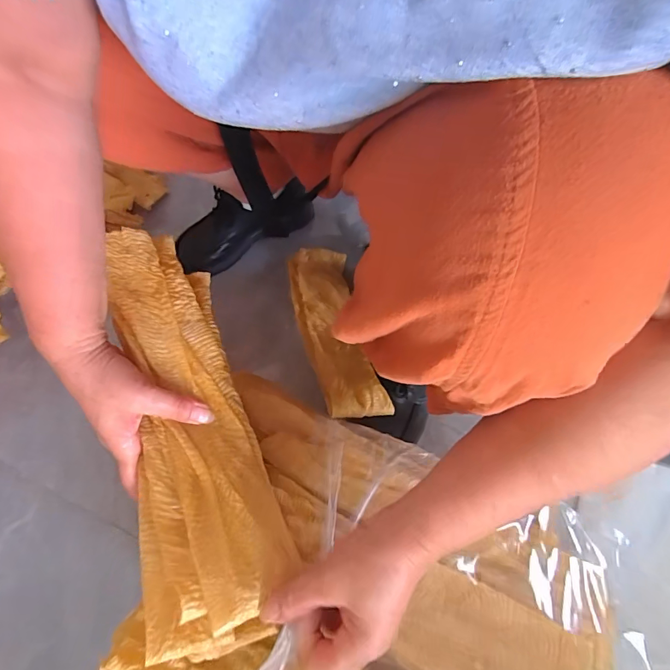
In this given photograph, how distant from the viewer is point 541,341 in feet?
0.547

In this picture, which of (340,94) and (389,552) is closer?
(340,94)

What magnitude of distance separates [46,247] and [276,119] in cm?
19.6

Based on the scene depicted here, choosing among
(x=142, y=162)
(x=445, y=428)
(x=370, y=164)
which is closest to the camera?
(x=370, y=164)

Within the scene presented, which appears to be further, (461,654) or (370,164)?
(461,654)

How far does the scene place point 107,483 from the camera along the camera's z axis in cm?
54.8

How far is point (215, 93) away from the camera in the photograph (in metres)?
0.248

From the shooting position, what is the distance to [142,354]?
366 mm

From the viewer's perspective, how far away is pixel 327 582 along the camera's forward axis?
27.3 centimetres

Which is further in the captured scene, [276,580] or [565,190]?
[276,580]

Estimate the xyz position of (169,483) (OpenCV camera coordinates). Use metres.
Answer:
(-0.132, 0.118, 0.334)

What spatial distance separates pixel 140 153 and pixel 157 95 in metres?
0.102

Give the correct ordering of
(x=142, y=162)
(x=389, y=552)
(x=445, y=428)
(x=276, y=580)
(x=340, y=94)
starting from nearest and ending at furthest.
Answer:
(x=340, y=94) < (x=389, y=552) < (x=276, y=580) < (x=142, y=162) < (x=445, y=428)

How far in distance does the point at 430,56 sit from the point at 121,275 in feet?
1.100

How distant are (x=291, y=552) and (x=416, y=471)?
154 millimetres

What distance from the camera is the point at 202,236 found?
2.229ft

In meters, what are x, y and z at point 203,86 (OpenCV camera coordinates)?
(-0.077, -0.146, 0.247)

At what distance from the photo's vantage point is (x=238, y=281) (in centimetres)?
69.8

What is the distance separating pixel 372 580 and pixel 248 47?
316 millimetres

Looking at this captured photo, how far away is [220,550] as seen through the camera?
305mm

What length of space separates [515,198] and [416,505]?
210 millimetres

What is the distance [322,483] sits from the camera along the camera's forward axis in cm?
37.7

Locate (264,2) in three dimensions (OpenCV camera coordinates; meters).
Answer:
(-0.034, -0.163, 0.206)
